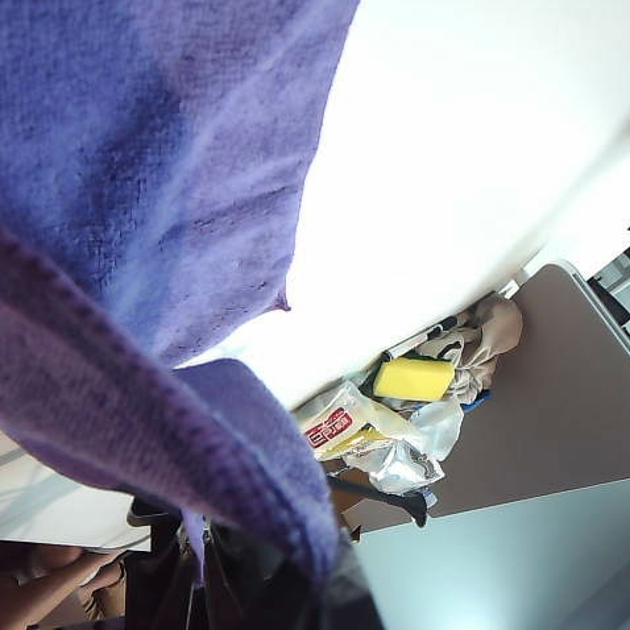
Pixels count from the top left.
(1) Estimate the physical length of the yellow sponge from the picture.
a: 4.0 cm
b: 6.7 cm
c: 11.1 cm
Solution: c
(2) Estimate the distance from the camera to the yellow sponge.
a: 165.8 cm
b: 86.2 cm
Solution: b
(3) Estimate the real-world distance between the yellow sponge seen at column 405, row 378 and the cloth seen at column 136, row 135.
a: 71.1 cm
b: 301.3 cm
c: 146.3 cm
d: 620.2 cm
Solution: a
